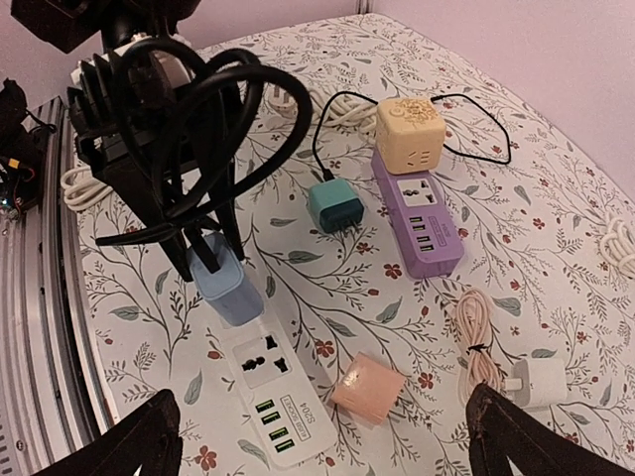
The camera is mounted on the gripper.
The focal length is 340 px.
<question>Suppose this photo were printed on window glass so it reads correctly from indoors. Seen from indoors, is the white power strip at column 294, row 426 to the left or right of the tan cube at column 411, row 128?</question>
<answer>left</answer>
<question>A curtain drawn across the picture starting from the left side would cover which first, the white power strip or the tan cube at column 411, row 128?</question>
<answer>the white power strip</answer>
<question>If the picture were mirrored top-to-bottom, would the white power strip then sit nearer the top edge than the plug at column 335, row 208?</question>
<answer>yes</answer>
